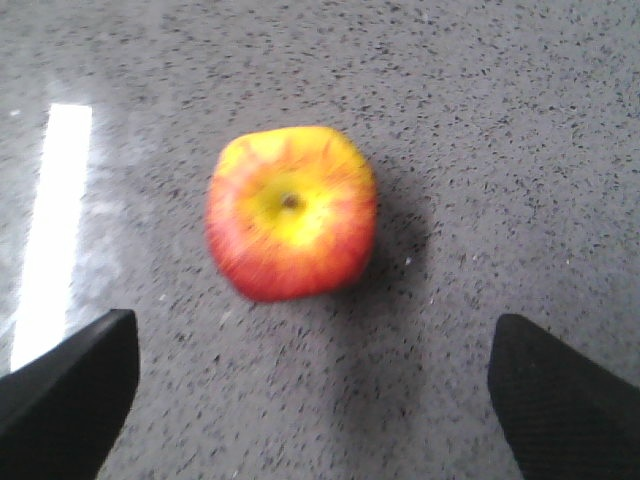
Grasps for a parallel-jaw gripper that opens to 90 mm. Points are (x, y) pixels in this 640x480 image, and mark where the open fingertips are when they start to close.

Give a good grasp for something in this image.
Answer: [[191, 238], [394, 208]]

